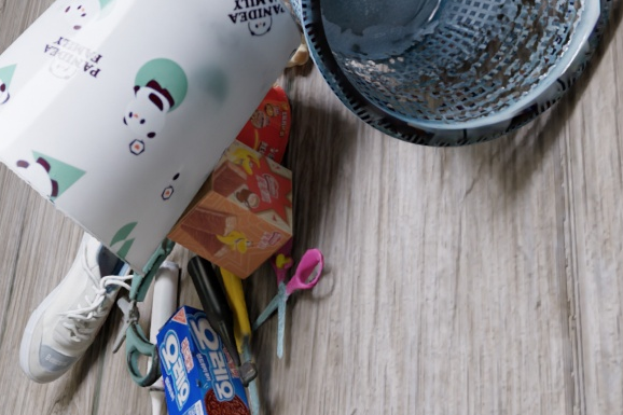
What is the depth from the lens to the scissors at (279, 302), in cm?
90.6
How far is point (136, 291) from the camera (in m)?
1.046
